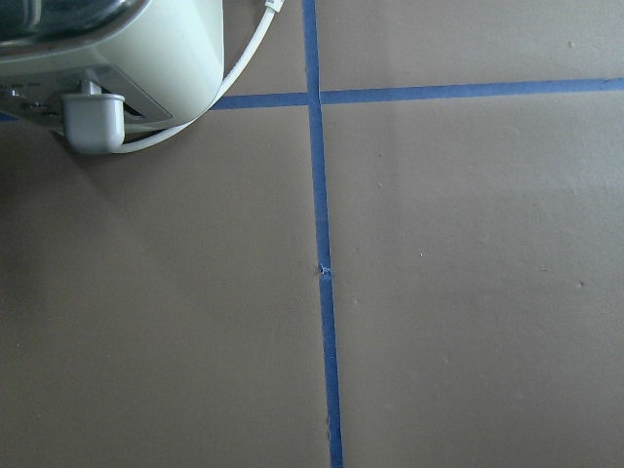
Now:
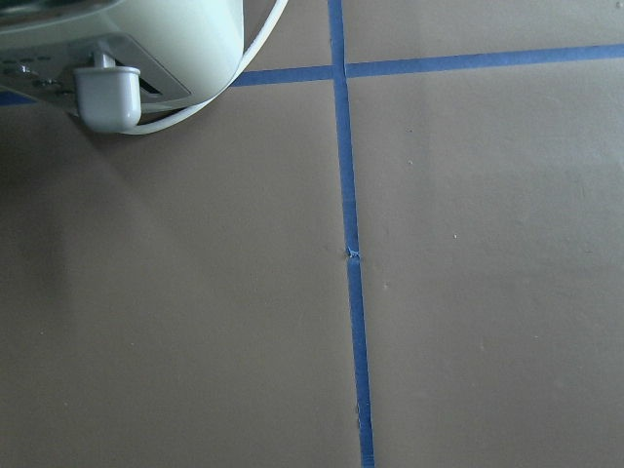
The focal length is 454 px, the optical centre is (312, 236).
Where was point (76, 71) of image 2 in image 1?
[64, 97]
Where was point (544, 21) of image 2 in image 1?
[503, 57]
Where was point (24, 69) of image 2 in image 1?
[14, 93]
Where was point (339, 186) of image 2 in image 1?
[313, 206]
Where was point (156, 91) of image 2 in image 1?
[138, 113]
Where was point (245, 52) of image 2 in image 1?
[224, 78]
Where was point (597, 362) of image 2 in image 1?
[554, 375]
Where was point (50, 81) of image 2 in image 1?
[37, 104]
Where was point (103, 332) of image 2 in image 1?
[80, 345]
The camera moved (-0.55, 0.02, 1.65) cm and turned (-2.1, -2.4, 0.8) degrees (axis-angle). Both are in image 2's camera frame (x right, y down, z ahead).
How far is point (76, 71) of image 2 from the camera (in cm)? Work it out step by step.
In image 1: (64, 97)
Lens distortion: small
Corrected for the turn = (64, 97) rotated by (2.1, 2.4, -0.8) degrees = (83, 85)
Parallax in y = 85 - 71 = 14 px
Pixels from centre = 85 - 236 = -151 px
Depth = (focal length * move down - pixels from centre * move ahead) / parallax = (454 * 0.02 - (-151) * 1.65) / 14 = (9.08 - (-249.15)) / 14 = 258.23 / 14 = 18.4 cm
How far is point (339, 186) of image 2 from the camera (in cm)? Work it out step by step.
In image 1: (313, 206)
Lens distortion: small
Corrected for the turn = (313, 206) rotated by (2.1, 2.4, -0.8) degrees = (332, 189)
Parallax in x = 332 - 339 = -7 px, too small to triangulate
Depth: about 33.2 cm
